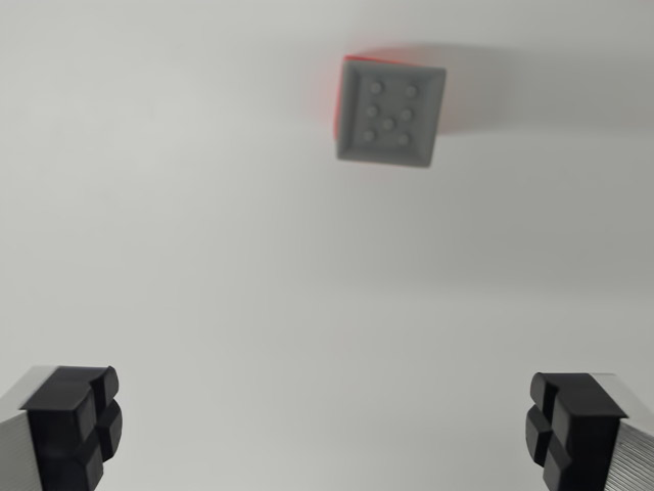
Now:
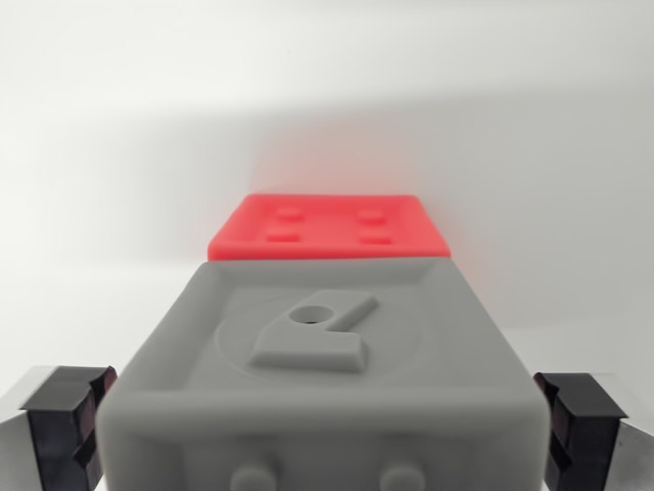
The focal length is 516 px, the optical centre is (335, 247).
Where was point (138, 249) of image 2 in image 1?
[293, 78]
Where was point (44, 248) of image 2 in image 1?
[252, 72]
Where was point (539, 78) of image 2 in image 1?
[470, 21]
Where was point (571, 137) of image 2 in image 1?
[482, 48]
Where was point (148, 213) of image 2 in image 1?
[300, 61]
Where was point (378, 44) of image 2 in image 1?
out of view
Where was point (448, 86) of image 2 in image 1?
[434, 20]
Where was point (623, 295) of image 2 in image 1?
[499, 123]
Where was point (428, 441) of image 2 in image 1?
[419, 77]
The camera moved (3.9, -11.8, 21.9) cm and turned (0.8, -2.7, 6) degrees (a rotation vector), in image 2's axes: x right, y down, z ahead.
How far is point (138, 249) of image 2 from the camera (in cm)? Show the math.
In image 1: (293, 78)
Lens distortion: small
Without the rotation = (293, 78) rotated by (-0.8, 2.7, -6) degrees = (301, 91)
Parallax in x = 301 - 138 = 163 px
Pixels from centre = 301 - 335 = -34 px
Depth = (focal length * move right - pixels from centre * move ahead) / parallax = (516 * 3.9 - (-34) * 21.9) / 163 = (2012.4 - (-744.6)) / 163 = 2757 / 163 = 16.9 cm
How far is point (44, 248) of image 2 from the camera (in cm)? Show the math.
In image 1: (252, 72)
Lens distortion: small
Without the rotation = (252, 72) rotated by (-0.8, 2.7, -6) degrees = (260, 89)
Parallax in x = 260 - 44 = 216 px
Pixels from centre = 260 - 335 = -75 px
Depth = (focal length * move right - pixels from centre * move ahead) / parallax = (516 * 3.9 - (-75) * 21.9) / 216 = (2012.4 - (-1642.5)) / 216 = 3654.9 / 216 = 16.9 cm
